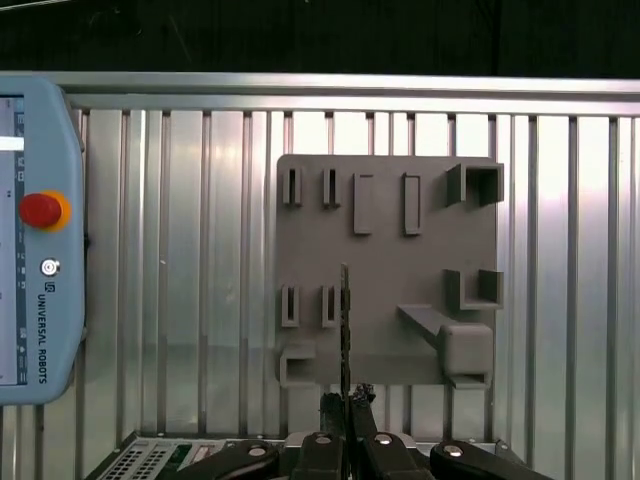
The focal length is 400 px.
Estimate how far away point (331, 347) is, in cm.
37.4
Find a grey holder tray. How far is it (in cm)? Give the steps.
Pixel: (410, 220)
Edge pixels: (387, 383), (389, 157)
Apparent span = √((389 − 387)² + (383 − 157)²) = 226 px
True span ≈ 21.4 cm
Depth = focal length × true span ÷ apparent span = 400 × 21.4 ÷ 226 = 37.9 cm
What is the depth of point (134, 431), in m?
0.376
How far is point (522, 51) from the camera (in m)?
1.157
